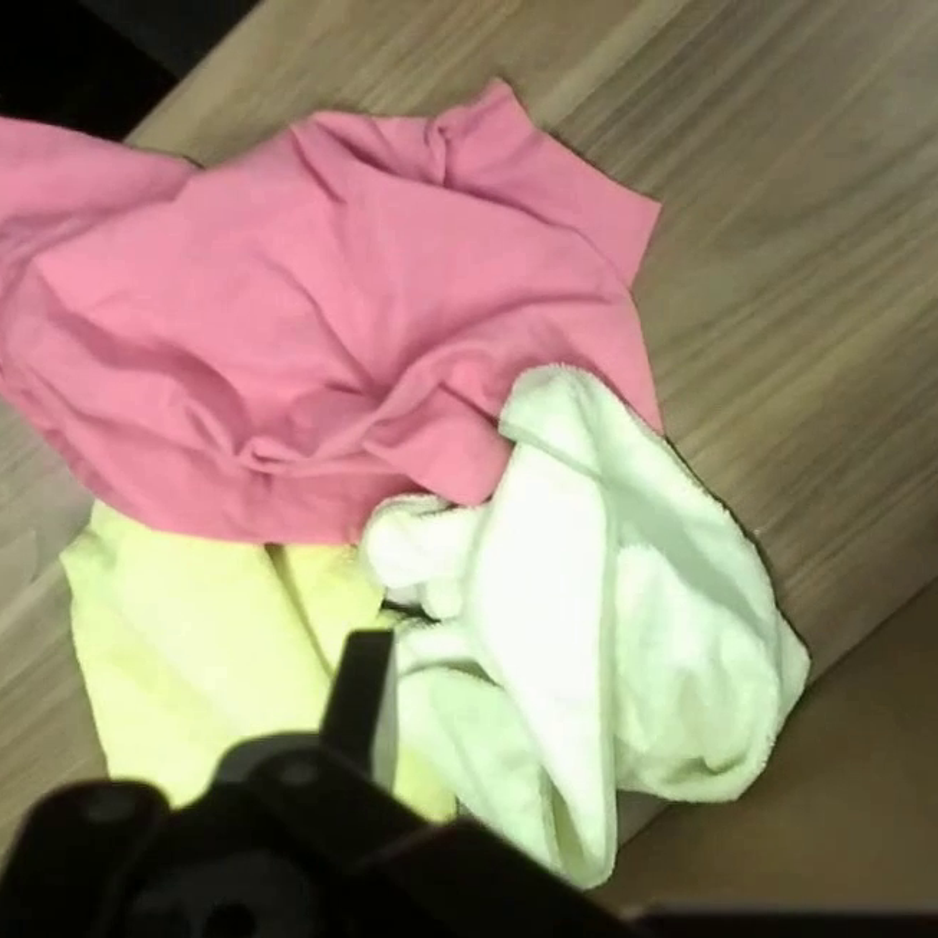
the cream garment at (604, 662) width	0.172 m
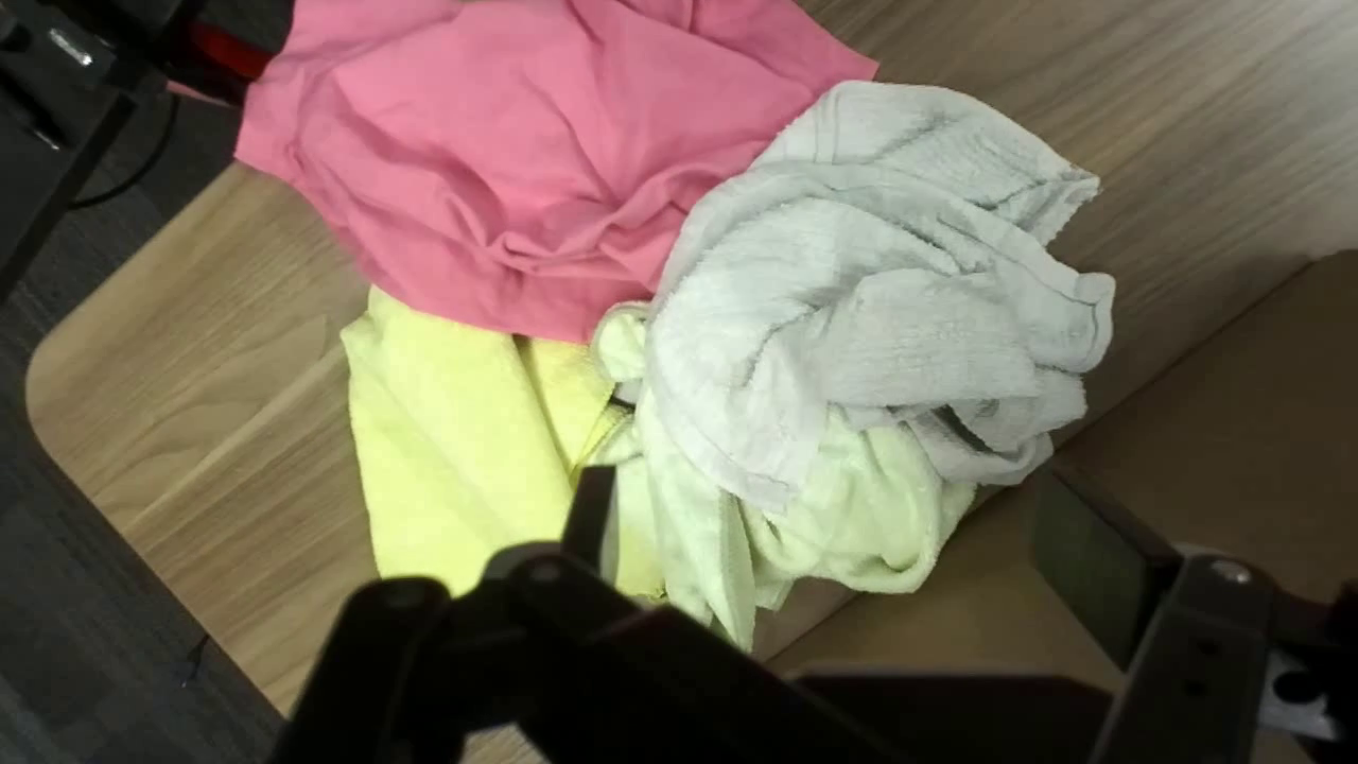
the crinkly off-white cloth at (870, 295) width	0.202 m
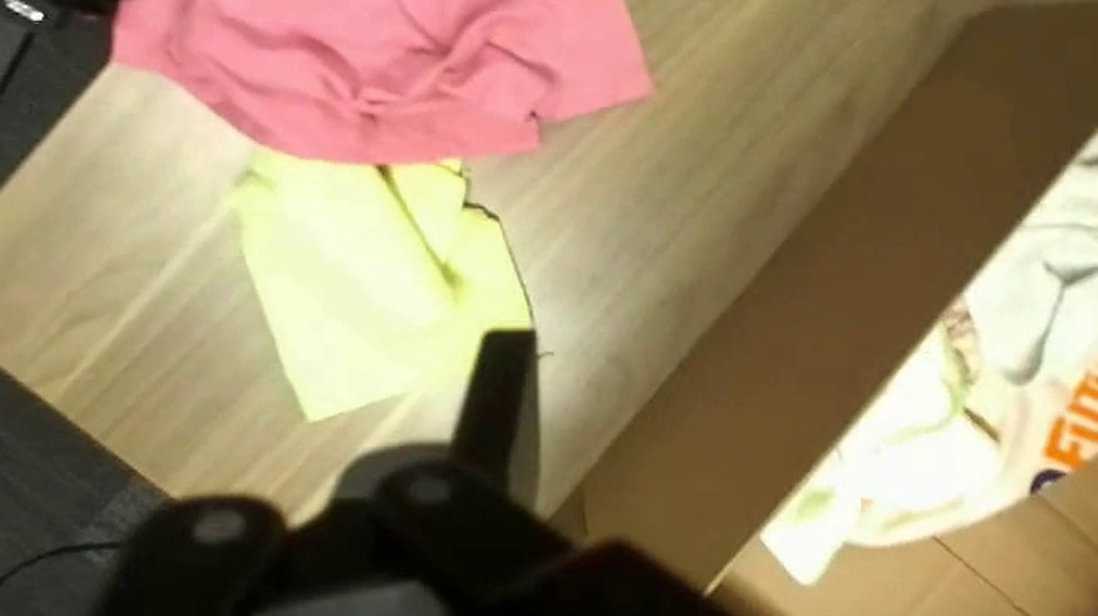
the yellow cloth at (378, 261) width	0.159 m
